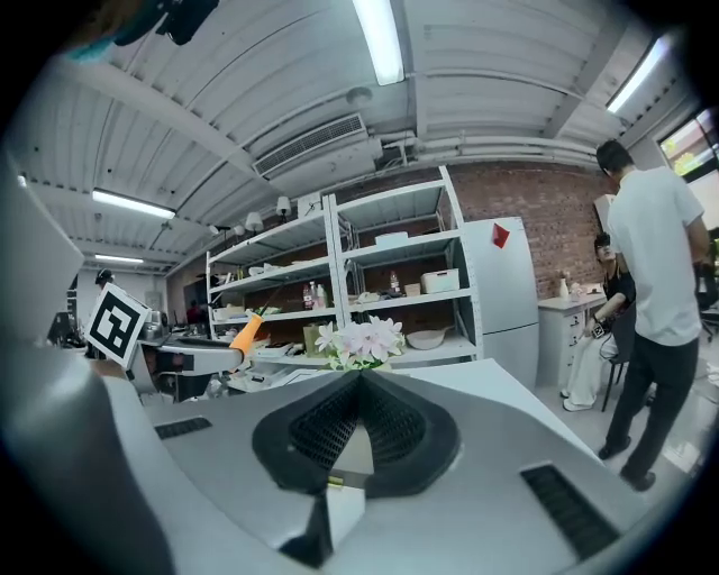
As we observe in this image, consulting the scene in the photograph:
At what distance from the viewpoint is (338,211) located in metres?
1.36

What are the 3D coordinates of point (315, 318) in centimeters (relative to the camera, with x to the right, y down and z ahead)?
(-55.5, 38.3, 200.1)

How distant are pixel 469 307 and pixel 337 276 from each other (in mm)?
1046

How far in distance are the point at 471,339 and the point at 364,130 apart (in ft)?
6.81

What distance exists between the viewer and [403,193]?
1.20 metres

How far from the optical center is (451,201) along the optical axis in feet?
3.56

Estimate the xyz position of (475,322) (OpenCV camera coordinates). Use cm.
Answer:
(79.4, 24.9, 103.3)

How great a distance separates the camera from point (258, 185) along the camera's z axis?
2001mm

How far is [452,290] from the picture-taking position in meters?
1.09

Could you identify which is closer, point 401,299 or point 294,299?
point 401,299

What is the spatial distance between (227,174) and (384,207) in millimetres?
2062

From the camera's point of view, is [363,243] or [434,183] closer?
[434,183]

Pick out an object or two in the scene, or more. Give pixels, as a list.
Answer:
- screwdriver (248,334)

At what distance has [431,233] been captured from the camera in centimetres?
113.9

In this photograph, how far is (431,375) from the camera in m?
0.50

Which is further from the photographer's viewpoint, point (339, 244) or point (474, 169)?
point (474, 169)

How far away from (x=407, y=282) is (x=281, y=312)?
52.44 inches

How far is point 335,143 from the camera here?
1394mm
